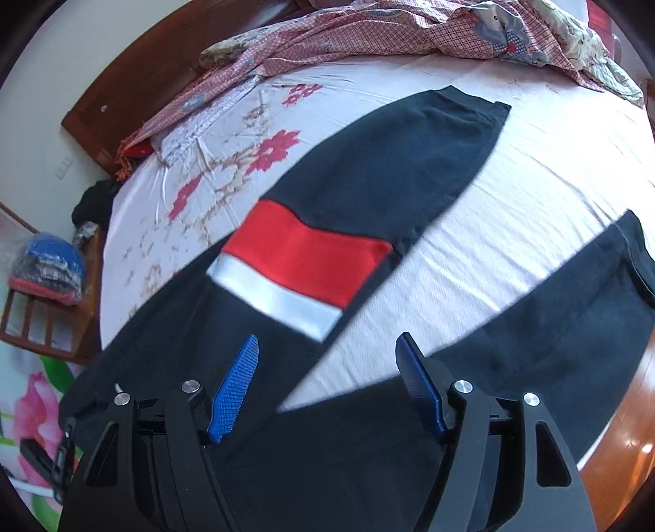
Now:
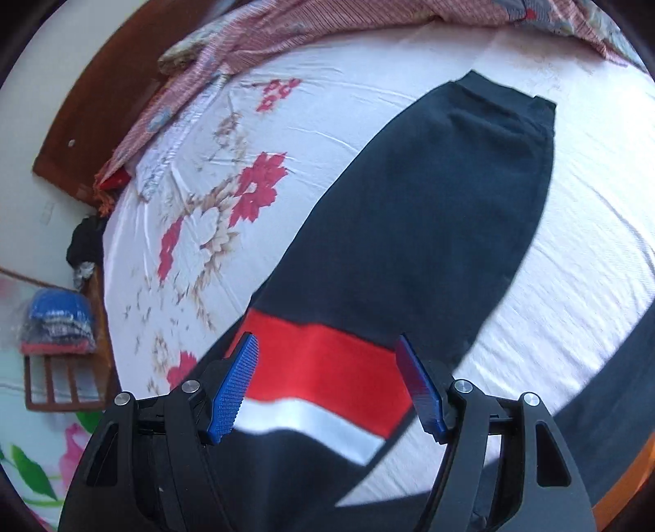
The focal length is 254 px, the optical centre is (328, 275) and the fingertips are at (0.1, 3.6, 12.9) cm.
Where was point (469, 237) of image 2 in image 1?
[422, 174]
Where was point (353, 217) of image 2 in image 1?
[340, 159]
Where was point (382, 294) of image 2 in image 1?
[353, 204]
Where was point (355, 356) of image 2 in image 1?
[327, 245]
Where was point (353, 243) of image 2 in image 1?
[337, 174]
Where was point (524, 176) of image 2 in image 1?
[472, 145]
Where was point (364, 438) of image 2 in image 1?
[324, 312]
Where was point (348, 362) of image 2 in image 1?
[320, 250]
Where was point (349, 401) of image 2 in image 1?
[316, 277]
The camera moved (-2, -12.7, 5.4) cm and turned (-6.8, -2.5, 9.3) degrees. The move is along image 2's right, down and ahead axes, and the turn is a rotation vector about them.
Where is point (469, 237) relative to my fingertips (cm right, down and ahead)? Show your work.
In image 1: (422, 174)
Lens distortion: too large to triangulate
Depth ~ 17.9 cm
Right of the camera ~ 11.3 cm
Down from the camera ~ -3.0 cm
From the fingertips = (right, down, depth) - fingertips = (11.3, -3.0, 17.9) - (0.1, 3.6, 12.9) = (11.2, -6.6, 5.0) cm
Is that point where the fingertips would close? no
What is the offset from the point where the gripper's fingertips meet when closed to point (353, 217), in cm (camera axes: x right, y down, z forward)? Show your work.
In image 1: (340, 159)
Lens distortion: too large to triangulate
Depth ~ 21.5 cm
Right of the camera = (x - centre x) * depth / focal length = (353 - 328) * 21.5 / 254 = 2.1 cm
Down from the camera = (y - centre y) * depth / focal length = (217 - 275) * 21.5 / 254 = -4.9 cm
From the fingertips = (right, down, depth) - fingertips = (2.1, -4.9, 21.5) - (0.1, 3.6, 12.9) = (2.0, -8.5, 8.6) cm
Is that point where the fingertips would close? no
